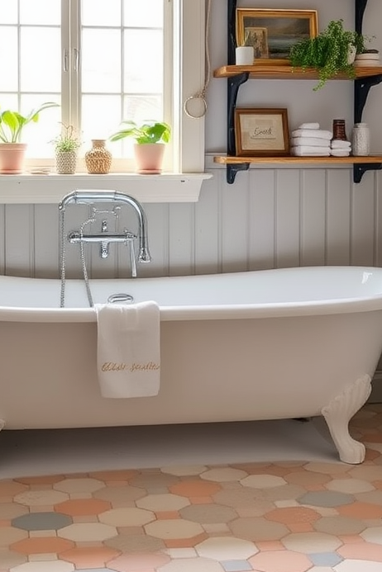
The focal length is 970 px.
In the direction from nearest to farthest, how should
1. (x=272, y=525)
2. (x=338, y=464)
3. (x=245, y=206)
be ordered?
(x=272, y=525), (x=338, y=464), (x=245, y=206)

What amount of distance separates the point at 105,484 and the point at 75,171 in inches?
55.3

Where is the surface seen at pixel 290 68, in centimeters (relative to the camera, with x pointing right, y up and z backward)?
(42, 91, -406)

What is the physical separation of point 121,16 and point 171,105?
0.45 meters

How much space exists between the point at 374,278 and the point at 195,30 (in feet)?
4.32

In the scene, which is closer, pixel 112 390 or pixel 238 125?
pixel 112 390

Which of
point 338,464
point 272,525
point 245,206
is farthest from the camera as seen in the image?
point 245,206

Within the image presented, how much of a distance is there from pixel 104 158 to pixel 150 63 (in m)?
0.51

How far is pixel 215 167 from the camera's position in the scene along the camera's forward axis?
14.2 feet

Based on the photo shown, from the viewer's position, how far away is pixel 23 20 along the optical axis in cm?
414

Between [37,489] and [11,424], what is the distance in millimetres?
256

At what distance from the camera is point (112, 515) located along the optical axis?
10.2 feet

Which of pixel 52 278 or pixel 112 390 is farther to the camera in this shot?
pixel 52 278

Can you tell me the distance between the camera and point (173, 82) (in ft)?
14.1

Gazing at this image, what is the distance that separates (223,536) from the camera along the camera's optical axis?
295 centimetres

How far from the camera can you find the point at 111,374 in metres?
3.29

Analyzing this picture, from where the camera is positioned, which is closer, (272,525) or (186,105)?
(272,525)

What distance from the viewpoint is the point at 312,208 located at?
14.5 feet

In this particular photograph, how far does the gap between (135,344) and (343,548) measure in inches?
36.8

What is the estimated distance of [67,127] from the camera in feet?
13.7

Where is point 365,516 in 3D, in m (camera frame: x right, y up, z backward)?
(0.55, -0.72, -3.13)

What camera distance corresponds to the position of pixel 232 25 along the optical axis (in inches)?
166

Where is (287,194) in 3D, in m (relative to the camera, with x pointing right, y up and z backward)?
(0.43, 0.42, -4.39)
